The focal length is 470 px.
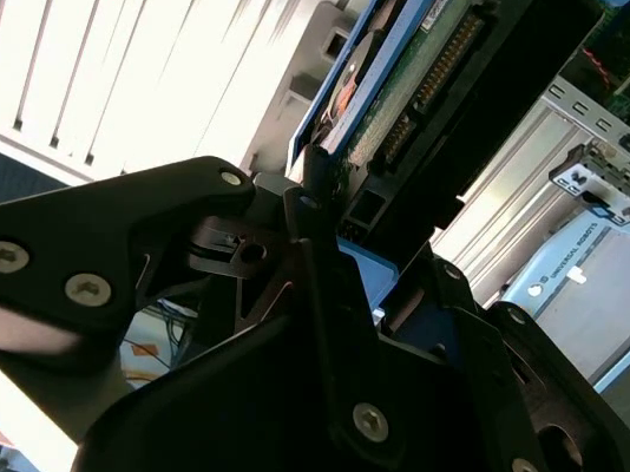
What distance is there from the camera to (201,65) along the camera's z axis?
1.535 feet

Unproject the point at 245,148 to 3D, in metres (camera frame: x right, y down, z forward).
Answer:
(-0.075, -0.096, 0.511)

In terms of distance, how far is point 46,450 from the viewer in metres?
0.067

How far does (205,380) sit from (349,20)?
42.7 centimetres

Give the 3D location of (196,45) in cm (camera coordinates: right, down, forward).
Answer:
(-11.7, -18.8, 45.8)

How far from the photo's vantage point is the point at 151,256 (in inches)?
3.72

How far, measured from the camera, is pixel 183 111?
49.4 cm

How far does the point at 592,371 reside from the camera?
0.637 m

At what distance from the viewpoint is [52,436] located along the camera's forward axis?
0.213 ft

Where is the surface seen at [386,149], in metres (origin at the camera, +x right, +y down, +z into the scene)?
(0.018, -0.022, 0.119)

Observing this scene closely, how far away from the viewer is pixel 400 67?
5.10 inches

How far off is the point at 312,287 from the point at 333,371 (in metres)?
0.019

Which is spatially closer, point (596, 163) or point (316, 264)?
point (316, 264)

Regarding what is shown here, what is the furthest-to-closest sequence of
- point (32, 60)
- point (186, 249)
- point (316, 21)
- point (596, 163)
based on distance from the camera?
point (32, 60)
point (316, 21)
point (596, 163)
point (186, 249)

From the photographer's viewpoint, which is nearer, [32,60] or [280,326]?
[280,326]

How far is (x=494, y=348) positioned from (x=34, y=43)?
528 mm

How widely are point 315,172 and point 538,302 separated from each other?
1.663 ft

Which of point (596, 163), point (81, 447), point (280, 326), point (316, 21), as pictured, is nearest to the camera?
point (81, 447)

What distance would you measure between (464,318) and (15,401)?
0.281ft

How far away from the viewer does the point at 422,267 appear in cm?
13.0

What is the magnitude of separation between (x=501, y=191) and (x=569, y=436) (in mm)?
473

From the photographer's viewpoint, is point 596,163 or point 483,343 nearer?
point 483,343

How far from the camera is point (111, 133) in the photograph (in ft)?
1.673
